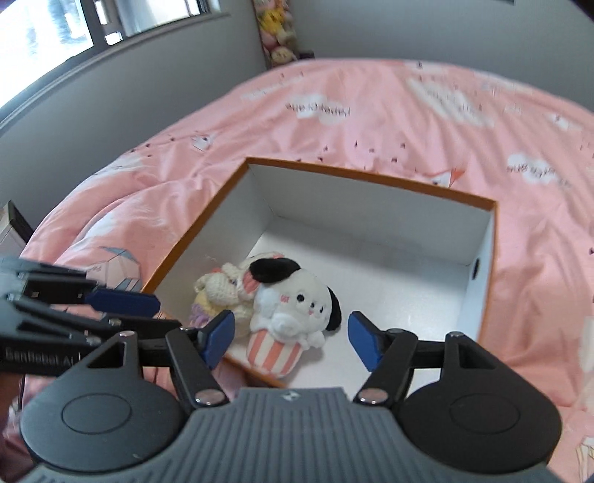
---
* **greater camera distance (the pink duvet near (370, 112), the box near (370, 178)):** The pink duvet.
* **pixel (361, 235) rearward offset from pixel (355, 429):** 12.2 inches.
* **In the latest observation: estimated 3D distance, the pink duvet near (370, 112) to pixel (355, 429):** 25.9 inches.
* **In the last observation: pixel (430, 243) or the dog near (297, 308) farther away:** Pixel (430, 243).
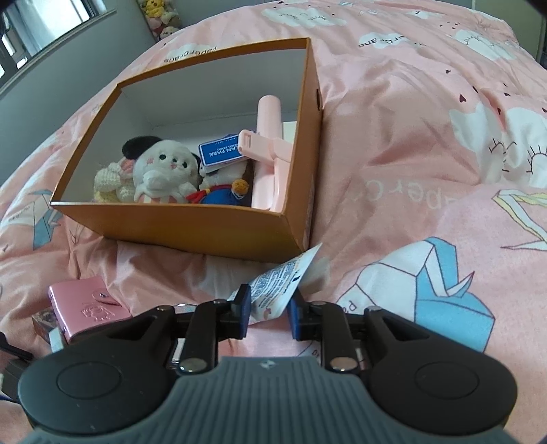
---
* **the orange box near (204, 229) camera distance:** 7.8 inches.
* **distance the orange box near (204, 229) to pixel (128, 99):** 12.2 inches.
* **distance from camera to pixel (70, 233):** 12.2 inches.
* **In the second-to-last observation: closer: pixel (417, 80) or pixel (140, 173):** Pixel (140, 173).
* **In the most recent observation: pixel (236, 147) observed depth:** 9.4 inches.
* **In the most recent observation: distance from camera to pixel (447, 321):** 3.4 inches.
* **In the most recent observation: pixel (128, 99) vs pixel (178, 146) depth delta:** 2.4 inches.
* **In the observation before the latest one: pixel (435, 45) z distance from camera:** 50.2 inches.
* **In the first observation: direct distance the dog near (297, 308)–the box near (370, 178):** 5.8 inches.
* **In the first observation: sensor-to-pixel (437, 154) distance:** 17.3 inches.
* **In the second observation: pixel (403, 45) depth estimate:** 14.1 inches.
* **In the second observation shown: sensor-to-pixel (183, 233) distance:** 8.6 inches.
